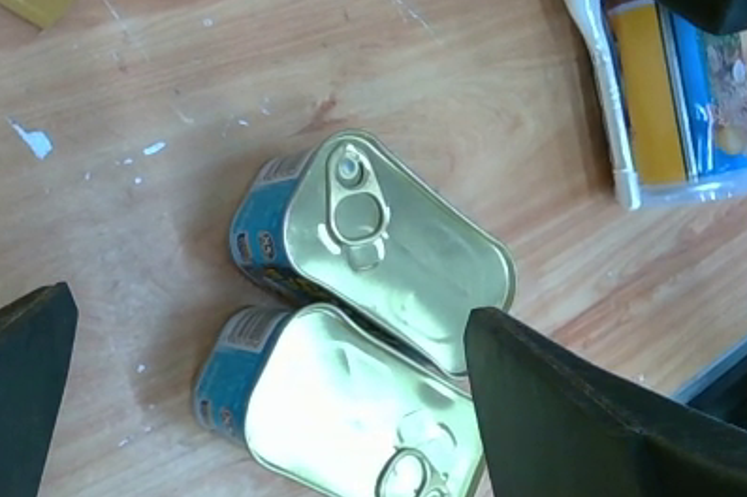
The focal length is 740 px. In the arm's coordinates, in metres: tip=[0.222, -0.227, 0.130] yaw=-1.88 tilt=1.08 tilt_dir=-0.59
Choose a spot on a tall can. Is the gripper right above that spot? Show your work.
Tall can: pixel (341, 224)
Going straight down, the gripper lands at: (108, 313)
Gap right in the picture ~ 0.063 m
Gap up in the picture ~ 0.032 m
Picture right, in the arm's axes = (cos(yaw), sin(yaw)) = (cos(-1.88), sin(-1.88)) = (-0.304, -0.953)
Picture up, in the arm's axes = (-sin(yaw), cos(yaw)) = (0.953, -0.304)
Move = gap right * picture right + gap up * picture up = 0.063 * (-0.304, -0.953) + 0.032 * (0.953, -0.304) = (0.011, -0.070) m
Target = tip + move = (0.222, -0.227) + (0.011, -0.070) = (0.233, -0.297) m
Distance to move = sqrt(0.011**2 + (-0.070)**2) = 0.071 m
Lined up (within 0.02 m)? 0.071 >= 0.02, so no
